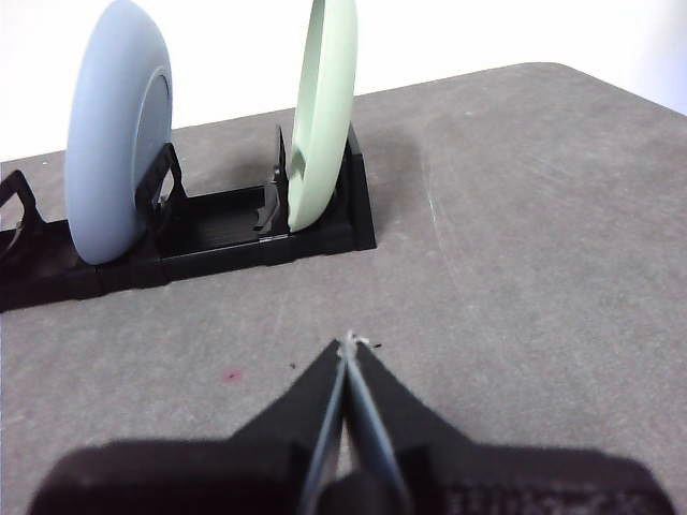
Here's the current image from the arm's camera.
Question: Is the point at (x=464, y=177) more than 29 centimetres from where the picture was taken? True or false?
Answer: True

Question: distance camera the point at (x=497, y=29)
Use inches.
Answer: 27.7 inches from the camera.

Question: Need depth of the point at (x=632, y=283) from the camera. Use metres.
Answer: Close to 0.310 metres.

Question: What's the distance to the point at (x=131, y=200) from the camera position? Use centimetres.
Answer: Roughly 34.2 centimetres.

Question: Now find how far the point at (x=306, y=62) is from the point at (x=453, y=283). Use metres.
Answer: About 0.246 metres.

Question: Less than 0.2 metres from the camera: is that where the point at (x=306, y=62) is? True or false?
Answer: False

